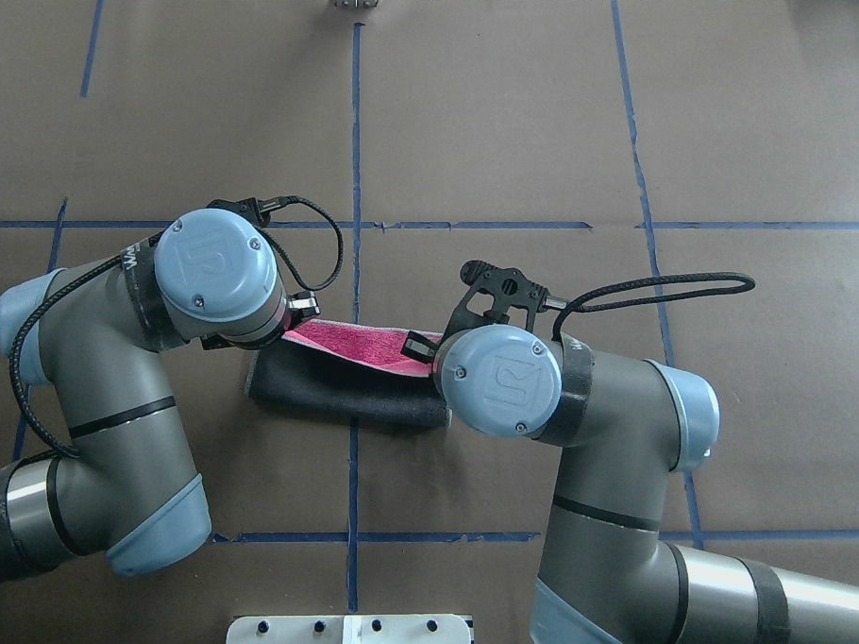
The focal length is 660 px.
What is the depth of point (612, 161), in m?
0.935
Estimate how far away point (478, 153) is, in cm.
93.7
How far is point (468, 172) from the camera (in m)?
0.931
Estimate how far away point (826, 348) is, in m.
0.837
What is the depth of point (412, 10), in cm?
103.0
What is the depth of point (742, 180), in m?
0.932
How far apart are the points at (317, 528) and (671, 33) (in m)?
0.894
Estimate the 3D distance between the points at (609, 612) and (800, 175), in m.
0.770
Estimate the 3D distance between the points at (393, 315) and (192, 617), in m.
0.420
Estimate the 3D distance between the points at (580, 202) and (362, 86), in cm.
35.8
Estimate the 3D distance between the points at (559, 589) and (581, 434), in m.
0.107
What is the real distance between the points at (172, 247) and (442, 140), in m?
0.590
